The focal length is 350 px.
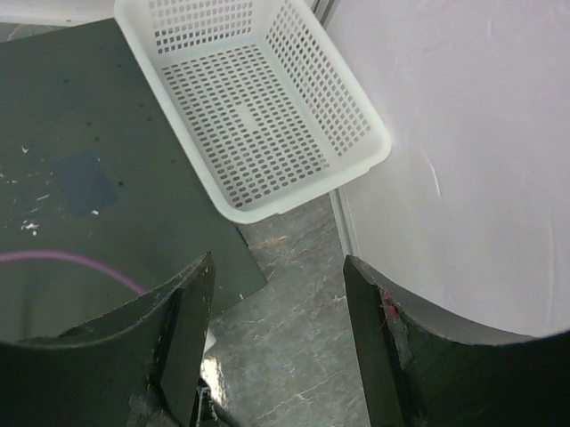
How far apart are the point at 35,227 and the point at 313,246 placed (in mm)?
355

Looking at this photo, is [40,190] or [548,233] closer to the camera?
[548,233]

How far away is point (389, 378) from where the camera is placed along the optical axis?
0.089 metres

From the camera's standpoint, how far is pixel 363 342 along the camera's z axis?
115 millimetres

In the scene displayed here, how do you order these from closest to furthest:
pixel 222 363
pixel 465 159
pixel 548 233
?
pixel 548 233, pixel 465 159, pixel 222 363

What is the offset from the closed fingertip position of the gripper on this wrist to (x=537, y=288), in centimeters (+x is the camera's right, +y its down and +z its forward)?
(22.1, 4.3, 14.7)

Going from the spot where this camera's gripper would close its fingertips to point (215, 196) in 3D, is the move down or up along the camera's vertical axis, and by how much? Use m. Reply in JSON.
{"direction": "up", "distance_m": 0.041}

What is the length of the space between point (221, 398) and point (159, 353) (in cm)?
39.7

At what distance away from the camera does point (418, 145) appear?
1.374 feet

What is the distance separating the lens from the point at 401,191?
456 millimetres

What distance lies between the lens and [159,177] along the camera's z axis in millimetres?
450

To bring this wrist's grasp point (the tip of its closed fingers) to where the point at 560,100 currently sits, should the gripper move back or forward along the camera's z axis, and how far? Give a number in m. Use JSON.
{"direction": "forward", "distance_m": 0.113}

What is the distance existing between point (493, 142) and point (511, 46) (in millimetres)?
81

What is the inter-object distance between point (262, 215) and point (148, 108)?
0.232 metres

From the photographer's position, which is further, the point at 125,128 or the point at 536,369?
the point at 125,128

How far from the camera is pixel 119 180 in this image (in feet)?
1.429

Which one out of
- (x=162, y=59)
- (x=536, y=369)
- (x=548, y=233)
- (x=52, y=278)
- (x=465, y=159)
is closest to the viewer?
(x=536, y=369)

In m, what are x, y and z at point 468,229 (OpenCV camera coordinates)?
(0.193, 0.016, 0.361)

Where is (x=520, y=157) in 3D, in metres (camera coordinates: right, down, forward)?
(0.205, -0.049, 0.298)

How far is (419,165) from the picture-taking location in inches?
16.50

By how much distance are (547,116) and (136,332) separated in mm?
329

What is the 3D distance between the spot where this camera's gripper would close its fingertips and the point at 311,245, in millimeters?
375

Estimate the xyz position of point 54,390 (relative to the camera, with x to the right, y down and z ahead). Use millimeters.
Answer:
(-33, 26, 50)

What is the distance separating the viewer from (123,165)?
0.442m

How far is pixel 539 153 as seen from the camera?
0.282 metres

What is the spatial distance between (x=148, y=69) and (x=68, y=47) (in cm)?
15.0

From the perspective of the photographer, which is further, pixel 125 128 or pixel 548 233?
pixel 125 128
